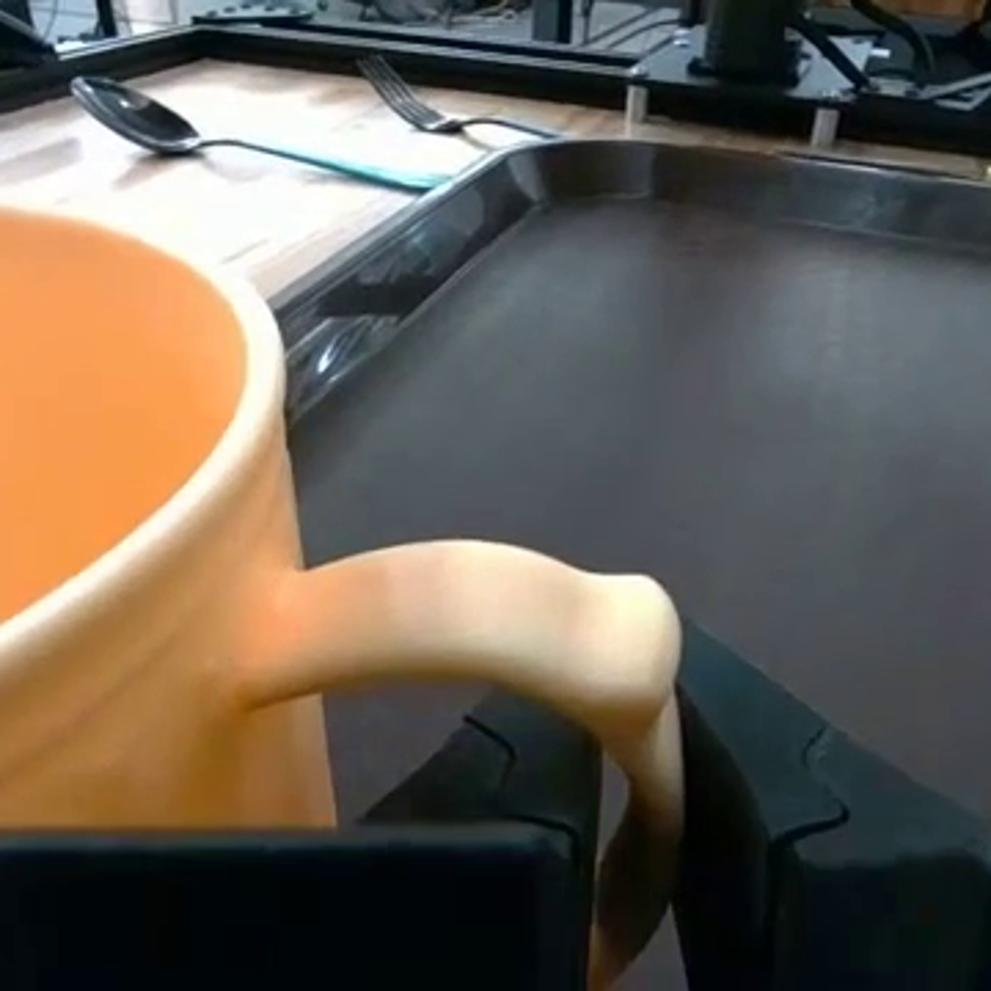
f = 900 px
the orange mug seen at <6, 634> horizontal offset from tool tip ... Left by 0.040 metres.
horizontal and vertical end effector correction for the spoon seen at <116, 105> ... Left by 0.216 metres and up by 0.090 metres.
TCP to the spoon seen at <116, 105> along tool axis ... 0.362 metres.
